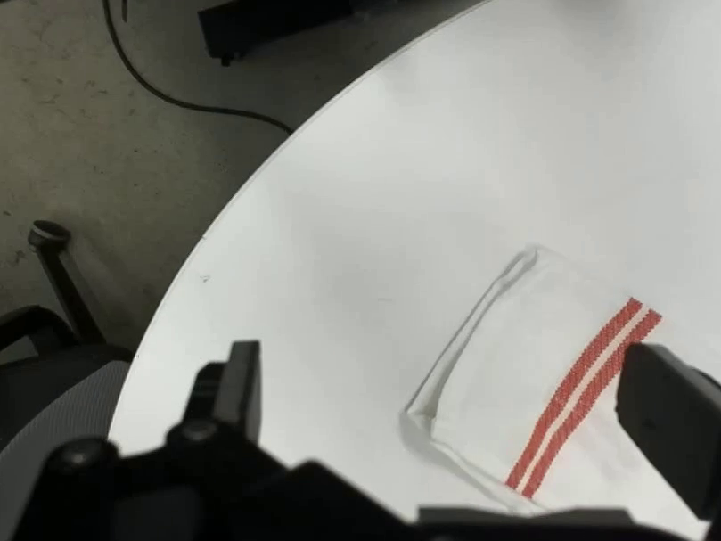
Find the distance between pixel 102,141 and the camera. Measure in centimetres.
114.0 centimeters
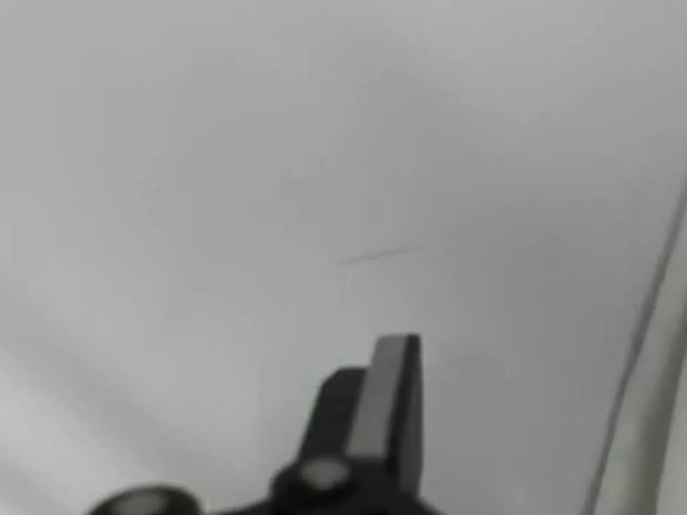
Find the distance between pixel 545,514 and the camera. Measure in centimetres.
19.2 centimeters
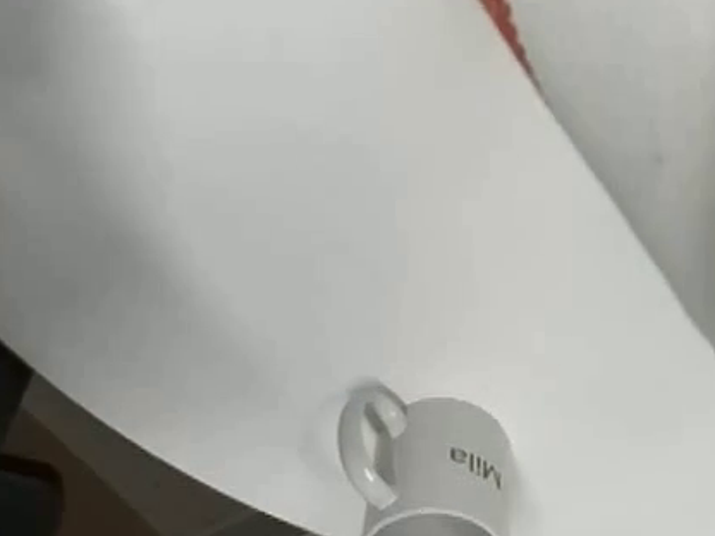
Find the distance between pixel 435,363 and the camera. Measure in centimetres.
74.1 centimeters
